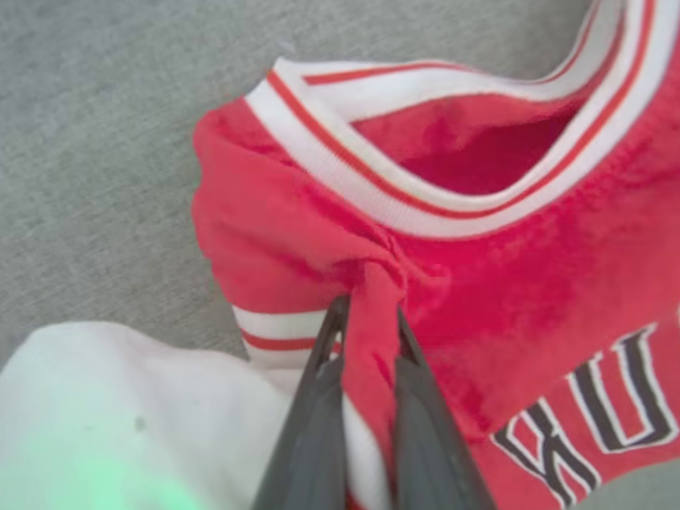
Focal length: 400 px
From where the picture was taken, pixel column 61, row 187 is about 12.3cm away.
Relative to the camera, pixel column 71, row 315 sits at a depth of 12.8cm.
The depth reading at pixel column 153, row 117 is 12.0cm.
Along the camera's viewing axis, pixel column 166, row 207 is 12.4cm out.
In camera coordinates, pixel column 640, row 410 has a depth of 12.9cm.
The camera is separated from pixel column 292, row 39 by 11.8cm.
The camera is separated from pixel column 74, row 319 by 12.9cm.
